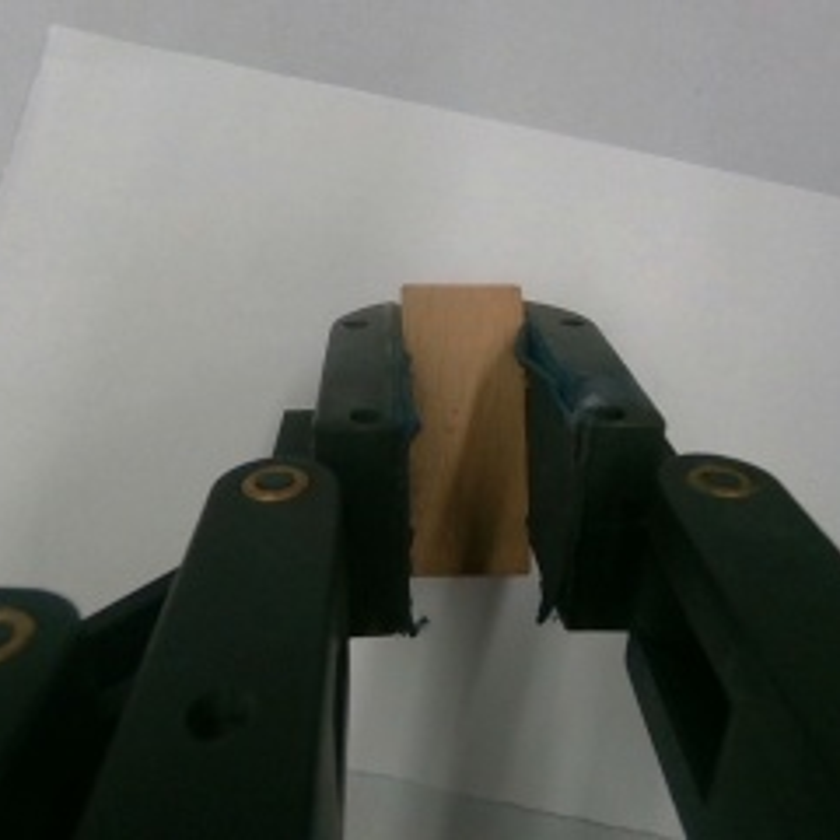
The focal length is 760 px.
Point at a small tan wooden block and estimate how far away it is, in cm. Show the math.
Pixel: (460, 320)
Endpoints: (462, 287), (469, 571)
Size in the image = √((469 - 462)² + (571 - 287)²) = 284 px
Physical size ≈ 3.8 cm
Distance = focal length · physical size / size in the image = 760 · 3.8 / 284 = 10.2 cm
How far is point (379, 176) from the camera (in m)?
0.12
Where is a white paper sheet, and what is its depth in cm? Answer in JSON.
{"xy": [229, 201], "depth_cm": 11.8}
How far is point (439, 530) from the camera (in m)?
0.10
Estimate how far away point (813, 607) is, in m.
0.06
